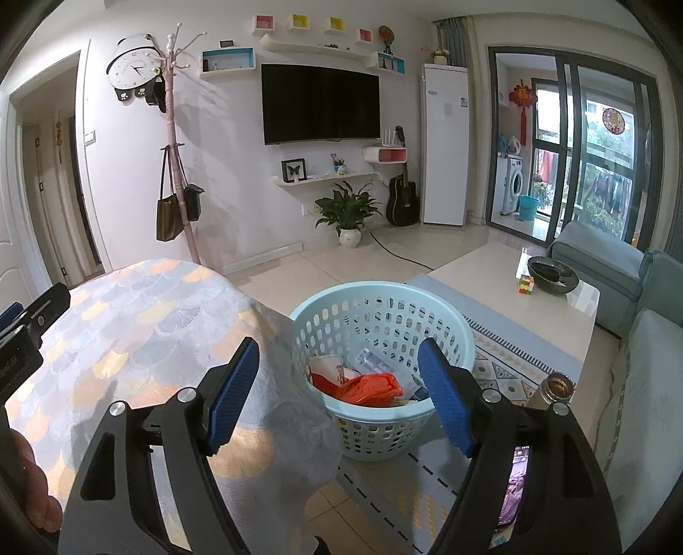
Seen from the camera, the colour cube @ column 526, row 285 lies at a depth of 82.5 cm.
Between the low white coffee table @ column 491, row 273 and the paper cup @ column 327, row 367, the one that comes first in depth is the paper cup.
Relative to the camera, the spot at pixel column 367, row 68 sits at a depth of 178.2 cm.
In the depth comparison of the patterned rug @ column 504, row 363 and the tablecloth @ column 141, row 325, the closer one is the tablecloth.
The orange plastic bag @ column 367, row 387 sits 33.9 cm from the camera.
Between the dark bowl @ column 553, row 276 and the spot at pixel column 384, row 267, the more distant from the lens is the spot at pixel column 384, row 267.
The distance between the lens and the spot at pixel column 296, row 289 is 167.2 cm.
